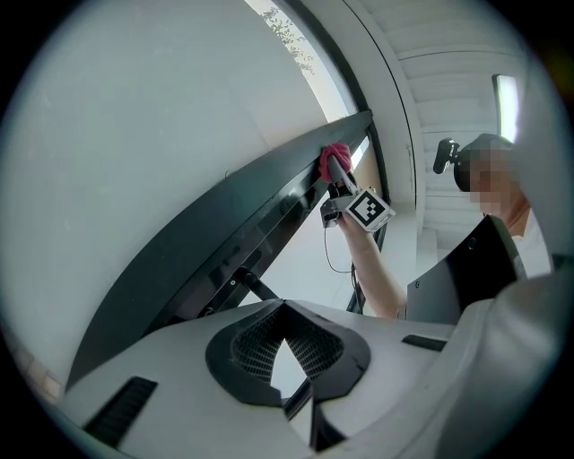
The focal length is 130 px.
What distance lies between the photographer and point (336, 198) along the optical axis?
30.4cm

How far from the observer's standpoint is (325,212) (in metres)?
0.333

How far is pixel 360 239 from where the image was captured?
0.289 m

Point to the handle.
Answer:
[251,283]

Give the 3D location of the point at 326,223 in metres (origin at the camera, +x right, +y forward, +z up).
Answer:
(0.094, 0.337, 0.007)

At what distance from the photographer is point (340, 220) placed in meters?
0.318

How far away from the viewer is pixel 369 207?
0.250 metres

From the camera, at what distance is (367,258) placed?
0.283 meters

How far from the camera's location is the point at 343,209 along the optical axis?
296 mm

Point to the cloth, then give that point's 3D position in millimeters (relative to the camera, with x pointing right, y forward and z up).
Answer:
(343, 152), at (141, 310, 189)

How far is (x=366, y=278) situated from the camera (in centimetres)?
28.5
